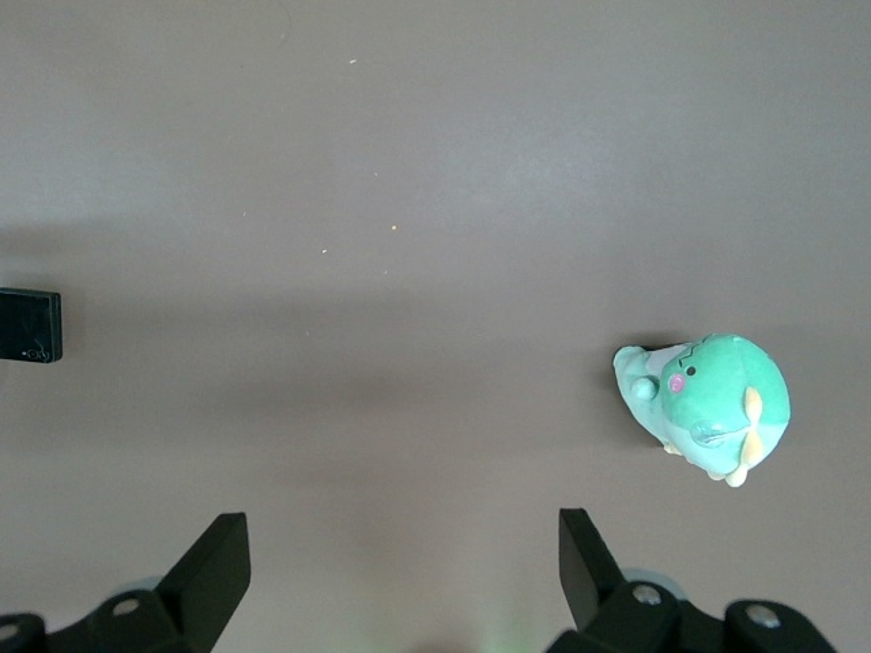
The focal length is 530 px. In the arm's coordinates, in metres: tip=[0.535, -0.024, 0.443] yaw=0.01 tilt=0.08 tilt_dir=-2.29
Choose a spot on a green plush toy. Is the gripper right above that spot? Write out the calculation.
Green plush toy: at (708, 406)
Spot straight below the gripper: (446, 313)
Error right in the picture ~ 0.222 m
Error up in the picture ~ -0.054 m
Picture right, in the arm's axes = (cos(yaw), sin(yaw)) = (cos(0.01), sin(0.01)) = (1.000, 0.010)
Picture up, in the arm's axes = (-sin(yaw), cos(yaw)) = (-0.010, 1.000)
Move = error right * picture right + error up * picture up = 0.222 * (1.000, 0.010) + (-0.054) * (-0.010, 1.000) = (0.223, -0.052) m
Goal = tip + move = (0.535, -0.024) + (0.223, -0.052) = (0.758, -0.076) m
Distance to move = sqrt(0.223**2 + (-0.052)**2) = 0.229 m
Lined up (within 0.02 m)? 0.229 >= 0.02, so no
